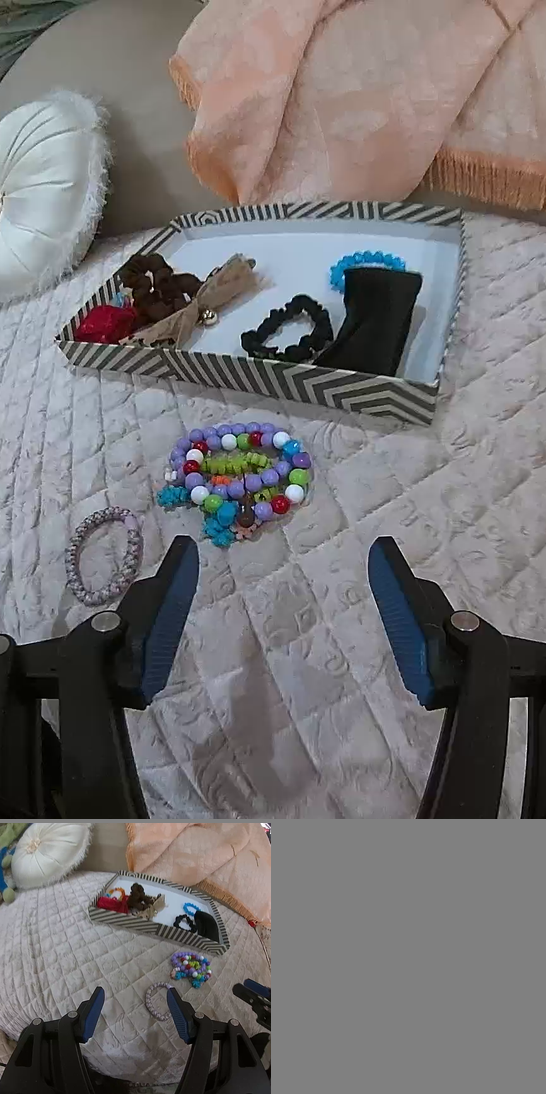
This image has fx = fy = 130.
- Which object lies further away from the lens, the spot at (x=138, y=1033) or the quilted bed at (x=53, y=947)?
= quilted bed at (x=53, y=947)
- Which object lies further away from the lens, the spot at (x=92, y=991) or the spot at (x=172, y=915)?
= spot at (x=172, y=915)
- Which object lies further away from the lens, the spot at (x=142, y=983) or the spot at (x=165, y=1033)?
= spot at (x=142, y=983)
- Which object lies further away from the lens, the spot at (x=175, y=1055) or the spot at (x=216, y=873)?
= spot at (x=216, y=873)
